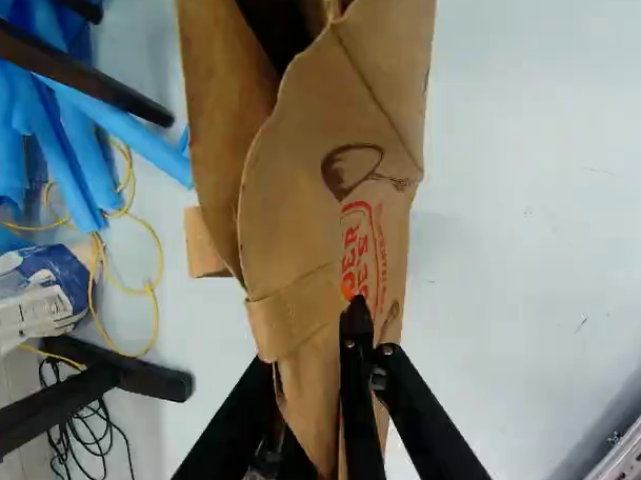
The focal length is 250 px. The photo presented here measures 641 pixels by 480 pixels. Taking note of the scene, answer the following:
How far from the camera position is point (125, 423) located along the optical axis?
2.414 feet

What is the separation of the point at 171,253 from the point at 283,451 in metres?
0.67

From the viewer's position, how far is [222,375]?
2.052 ft

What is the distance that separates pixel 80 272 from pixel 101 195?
0.688 ft

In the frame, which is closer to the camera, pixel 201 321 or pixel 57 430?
pixel 201 321

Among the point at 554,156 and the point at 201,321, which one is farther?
the point at 201,321

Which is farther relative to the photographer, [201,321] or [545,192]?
[201,321]

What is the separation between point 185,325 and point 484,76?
83.7cm

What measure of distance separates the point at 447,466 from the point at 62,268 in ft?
2.92

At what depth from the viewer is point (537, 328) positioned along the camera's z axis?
427 millimetres

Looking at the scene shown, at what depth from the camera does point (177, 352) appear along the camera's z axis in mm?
660

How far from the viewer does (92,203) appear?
0.67 m

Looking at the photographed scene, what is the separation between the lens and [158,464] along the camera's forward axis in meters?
0.71

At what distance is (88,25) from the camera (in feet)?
2.21

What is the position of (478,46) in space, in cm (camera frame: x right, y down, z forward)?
(27.6, -33.8, 42.9)

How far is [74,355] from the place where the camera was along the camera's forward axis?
71.2 centimetres

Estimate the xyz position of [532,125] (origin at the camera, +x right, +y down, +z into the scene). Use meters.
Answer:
(0.361, -0.195, 0.413)
